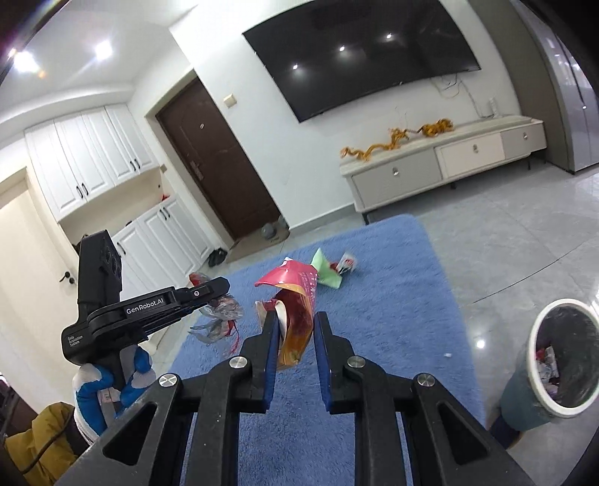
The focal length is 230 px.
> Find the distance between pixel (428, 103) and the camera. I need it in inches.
45.5 inches from the camera.
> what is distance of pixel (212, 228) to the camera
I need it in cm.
About 250.3 centimetres from the camera.
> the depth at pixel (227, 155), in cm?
220.8 centimetres or so.
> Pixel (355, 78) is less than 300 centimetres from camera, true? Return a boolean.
true
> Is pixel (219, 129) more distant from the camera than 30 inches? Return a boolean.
true
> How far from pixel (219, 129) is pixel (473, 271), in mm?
Approximately 2482 millimetres.
